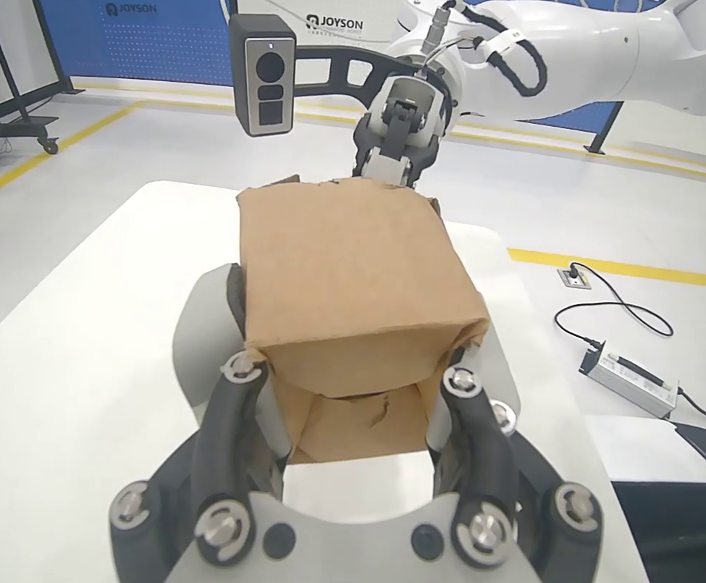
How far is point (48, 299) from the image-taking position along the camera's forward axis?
36.4cm

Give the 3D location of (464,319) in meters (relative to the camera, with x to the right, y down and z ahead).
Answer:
(0.031, 0.008, 0.096)

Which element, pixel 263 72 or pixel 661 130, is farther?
pixel 661 130

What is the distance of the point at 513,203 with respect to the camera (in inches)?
81.40

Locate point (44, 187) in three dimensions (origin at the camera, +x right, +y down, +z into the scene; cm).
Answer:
(-155.0, -52.1, 168.5)

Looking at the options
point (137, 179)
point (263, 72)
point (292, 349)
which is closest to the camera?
point (292, 349)

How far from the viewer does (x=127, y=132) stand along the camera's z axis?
2.284 m

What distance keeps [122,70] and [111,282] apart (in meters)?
3.389

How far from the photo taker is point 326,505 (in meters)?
0.249

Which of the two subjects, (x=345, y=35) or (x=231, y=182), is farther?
(x=345, y=35)

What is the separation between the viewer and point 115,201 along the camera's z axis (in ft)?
5.383

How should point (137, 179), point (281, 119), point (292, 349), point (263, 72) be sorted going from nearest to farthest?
point (292, 349), point (263, 72), point (281, 119), point (137, 179)

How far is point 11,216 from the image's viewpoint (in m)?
1.483

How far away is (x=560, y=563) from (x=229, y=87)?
3395 mm

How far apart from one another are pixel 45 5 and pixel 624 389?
4.285 metres

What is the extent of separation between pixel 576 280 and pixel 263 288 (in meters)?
1.780

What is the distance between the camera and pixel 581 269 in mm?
1610

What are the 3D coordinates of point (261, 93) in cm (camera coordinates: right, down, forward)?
(-5.8, -12.6, 22.0)

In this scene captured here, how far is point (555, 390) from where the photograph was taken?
36.0cm

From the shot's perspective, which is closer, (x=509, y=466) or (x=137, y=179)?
(x=509, y=466)

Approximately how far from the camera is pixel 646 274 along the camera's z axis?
63.89 inches

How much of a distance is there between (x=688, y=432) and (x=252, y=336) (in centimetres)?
89.7

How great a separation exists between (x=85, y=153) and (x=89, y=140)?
23.4 cm
